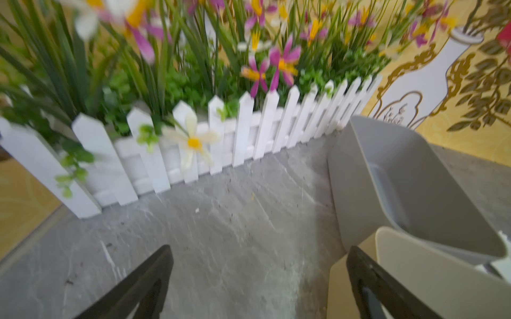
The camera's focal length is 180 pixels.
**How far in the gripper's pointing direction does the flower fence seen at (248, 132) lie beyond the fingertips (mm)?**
172 mm more.

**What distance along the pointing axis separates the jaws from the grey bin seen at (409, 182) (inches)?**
7.5 in.

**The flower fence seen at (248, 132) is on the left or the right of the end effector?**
Going by the photo, left.

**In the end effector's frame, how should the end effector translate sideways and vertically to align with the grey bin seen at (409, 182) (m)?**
You'd move 0.264 m right and 0.091 m down.

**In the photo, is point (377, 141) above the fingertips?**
Yes.

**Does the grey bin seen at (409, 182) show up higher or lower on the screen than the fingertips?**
In the picture, the grey bin seen at (409, 182) appears higher than the fingertips.

